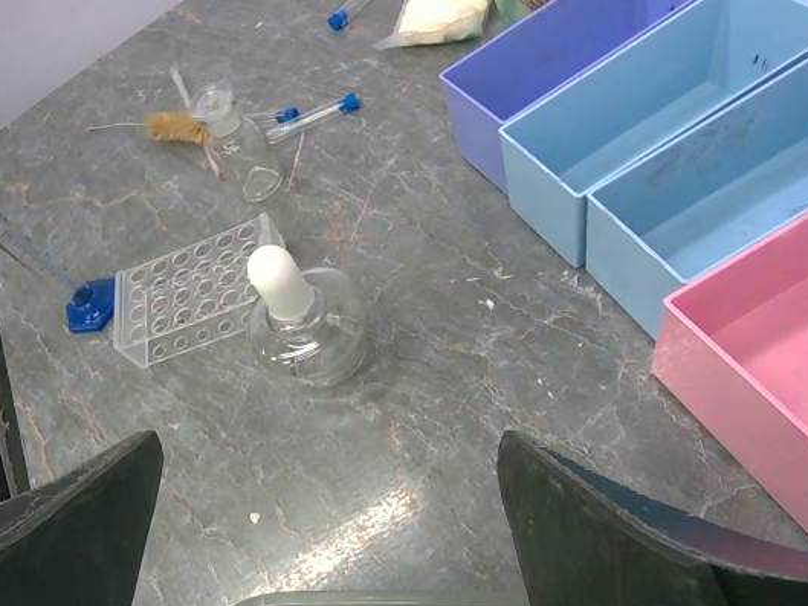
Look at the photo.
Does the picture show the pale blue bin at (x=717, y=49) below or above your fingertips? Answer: Above
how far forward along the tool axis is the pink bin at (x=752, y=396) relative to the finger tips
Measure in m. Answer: 0.072 meters
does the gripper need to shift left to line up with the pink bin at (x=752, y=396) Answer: No
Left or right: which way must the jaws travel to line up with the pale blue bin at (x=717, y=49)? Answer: Right
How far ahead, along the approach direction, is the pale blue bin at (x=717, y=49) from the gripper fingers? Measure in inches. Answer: 12.6 inches
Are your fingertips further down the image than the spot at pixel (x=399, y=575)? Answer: No
